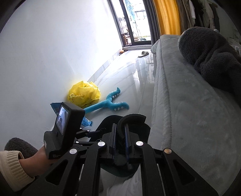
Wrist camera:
How far is it from the slipper at [143, 53] over to pixel [131, 151]?
Answer:
about 67.6 inches
How far away does the slipper at [143, 53] sit from the point where this was shot?
Answer:
about 58.1 inches
Report the depth value at pixel [168, 30].
Answer:
about 44.4 inches
Is pixel [196, 105] at less than 10 inches from the camera?
Answer:
yes
